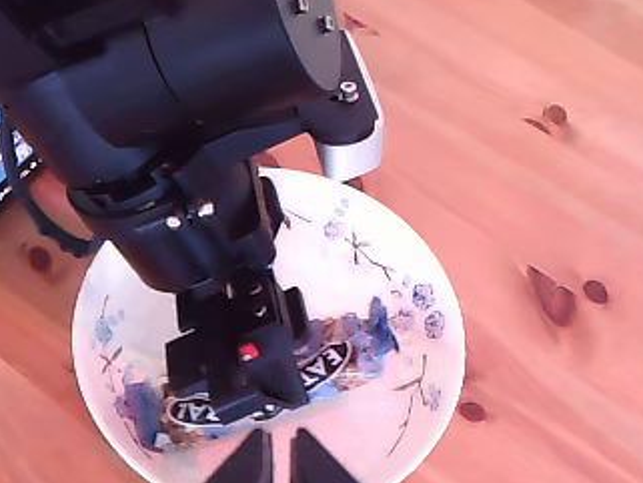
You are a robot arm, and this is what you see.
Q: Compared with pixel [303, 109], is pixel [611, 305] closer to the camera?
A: no
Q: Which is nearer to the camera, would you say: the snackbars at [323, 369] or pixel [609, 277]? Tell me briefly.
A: I'd say the snackbars at [323, 369].
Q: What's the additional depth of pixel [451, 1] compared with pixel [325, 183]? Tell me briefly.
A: Around 141 millimetres deeper.
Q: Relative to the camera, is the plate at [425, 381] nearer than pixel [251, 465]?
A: no
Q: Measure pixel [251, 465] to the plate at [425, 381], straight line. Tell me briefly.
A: Roughly 353 millimetres.
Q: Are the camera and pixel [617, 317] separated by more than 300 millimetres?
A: yes
